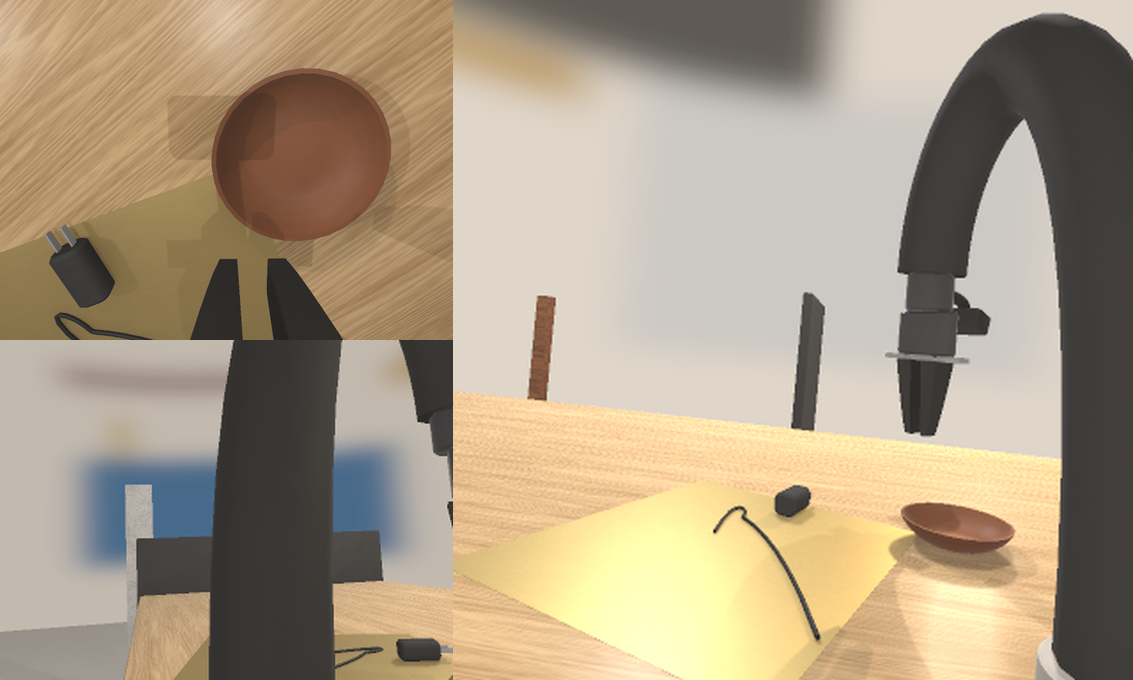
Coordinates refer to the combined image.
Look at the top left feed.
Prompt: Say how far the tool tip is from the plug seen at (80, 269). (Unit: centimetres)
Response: 15.2

